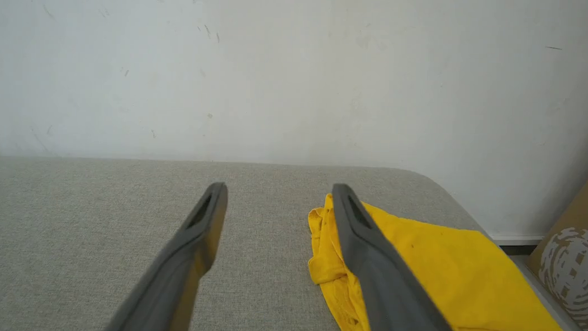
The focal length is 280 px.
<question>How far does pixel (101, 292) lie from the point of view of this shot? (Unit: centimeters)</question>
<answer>24.2</answer>
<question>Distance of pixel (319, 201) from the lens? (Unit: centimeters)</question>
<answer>40.5</answer>
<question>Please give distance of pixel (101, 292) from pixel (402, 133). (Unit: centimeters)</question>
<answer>58.7</answer>
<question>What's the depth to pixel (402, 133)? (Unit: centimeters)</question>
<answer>61.6</answer>
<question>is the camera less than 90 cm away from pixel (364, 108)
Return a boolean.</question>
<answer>true</answer>
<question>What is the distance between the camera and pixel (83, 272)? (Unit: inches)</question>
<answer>10.1</answer>
